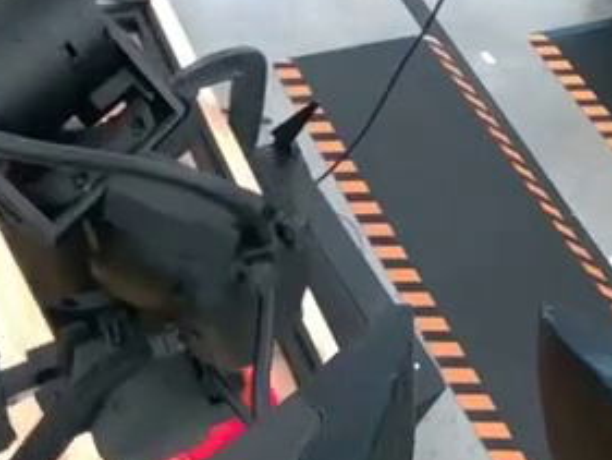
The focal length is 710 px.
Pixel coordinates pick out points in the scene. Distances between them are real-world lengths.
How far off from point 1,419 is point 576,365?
34.1 centimetres

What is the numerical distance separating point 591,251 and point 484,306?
0.355 metres

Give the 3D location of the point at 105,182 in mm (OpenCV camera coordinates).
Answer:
(-67, -17, 255)

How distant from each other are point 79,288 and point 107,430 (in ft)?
0.204

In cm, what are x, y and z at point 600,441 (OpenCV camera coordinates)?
(3.3, 2.4, 7.6)

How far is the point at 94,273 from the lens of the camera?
0.953 ft

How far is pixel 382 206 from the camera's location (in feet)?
5.519

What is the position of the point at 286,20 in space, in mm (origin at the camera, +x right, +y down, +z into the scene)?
(-48, -587, 2004)

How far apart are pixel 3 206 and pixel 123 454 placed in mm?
121

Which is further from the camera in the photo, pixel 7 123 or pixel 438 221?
pixel 438 221

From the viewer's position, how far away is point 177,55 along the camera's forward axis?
67.0 cm

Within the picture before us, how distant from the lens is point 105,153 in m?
0.246

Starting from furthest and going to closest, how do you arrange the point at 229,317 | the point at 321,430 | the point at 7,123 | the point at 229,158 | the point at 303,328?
the point at 229,158 → the point at 303,328 → the point at 229,317 → the point at 7,123 → the point at 321,430

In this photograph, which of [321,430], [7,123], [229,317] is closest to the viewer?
[321,430]

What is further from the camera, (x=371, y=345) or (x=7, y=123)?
(x=7, y=123)

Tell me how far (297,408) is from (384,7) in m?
2.155

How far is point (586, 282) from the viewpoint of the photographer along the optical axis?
1.652 metres

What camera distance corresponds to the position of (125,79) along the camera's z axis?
269mm

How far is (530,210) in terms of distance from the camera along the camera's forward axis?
1748mm

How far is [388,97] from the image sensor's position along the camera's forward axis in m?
1.884

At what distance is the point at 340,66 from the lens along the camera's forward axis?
6.306 ft

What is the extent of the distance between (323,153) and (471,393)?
26.54 inches
